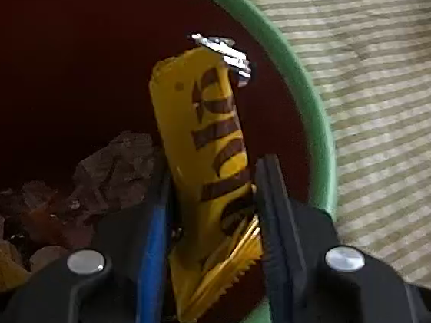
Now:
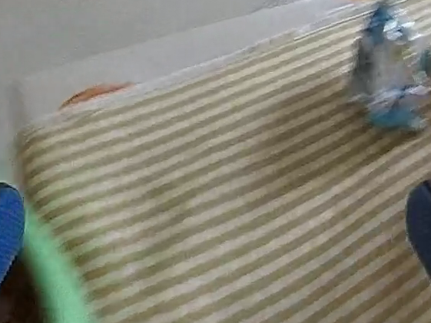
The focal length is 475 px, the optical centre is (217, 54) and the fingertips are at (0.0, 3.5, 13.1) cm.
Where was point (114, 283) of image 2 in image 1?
[320, 95]
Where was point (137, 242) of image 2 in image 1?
[334, 68]
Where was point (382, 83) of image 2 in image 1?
out of view
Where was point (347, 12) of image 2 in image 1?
out of view
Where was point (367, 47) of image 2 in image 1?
out of view
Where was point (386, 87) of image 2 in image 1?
out of view
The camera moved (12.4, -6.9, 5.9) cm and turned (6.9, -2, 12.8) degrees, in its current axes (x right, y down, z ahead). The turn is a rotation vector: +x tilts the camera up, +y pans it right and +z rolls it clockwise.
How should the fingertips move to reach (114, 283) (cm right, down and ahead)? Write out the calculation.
In image 1: (320, 95)
Lens distortion: large, but it mostly cancels out here
Without the rotation = (320, 95) rotated by (-6.9, 2, -12.8) degrees = (352, 127)
Disparity in x = 352 − 114 = 238 px
Pixels from centre = 352 − 217 = 135 px
Depth = (focal length × move right − pixels from centre × move ahead) ÷ disparity = (475 × 12.4 − 135 × 5.9) ÷ 238 = (5890 − 796.5) ÷ 238 = 5093.5 ÷ 238 = 21.4 cm
Right of the camera ≈ -5.1 cm
Down from the camera ≈ 11.5 cm
Offset = (right, down, depth) − fingertips = (-5.1, 11.5, 21.4) − (0.0, 3.5, 13.1) = (-5.1, 8.0, 8.3) cm
Would closing now pinch that exact spot? no
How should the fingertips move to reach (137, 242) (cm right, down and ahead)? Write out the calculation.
In image 1: (334, 68)
Lens distortion: large, but it mostly cancels out here
Without the rotation = (334, 68) rotated by (-6.9, 2, -12.8) degrees = (359, 97)
Disparity in x = 359 − 137 = 222 px
Pixels from centre = 359 − 217 = 142 px
Depth = (focal length × move right − pixels from centre × move ahead) ÷ disparity = (475 × 12.4 − 142 × 5.9) ÷ 222 = (5890 − 837.8) ÷ 222 = 5052.2 ÷ 222 = 22.8 cm
Right of the camera ≈ -4.1 cm
Down from the camera ≈ 9.7 cm
Offset = (right, down, depth) − fingertips = (-4.1, 9.7, 22.8) − (0.0, 3.5, 13.1) = (-4.1, 6.2, 9.7) cm
Would closing now pinch that exact spot? no
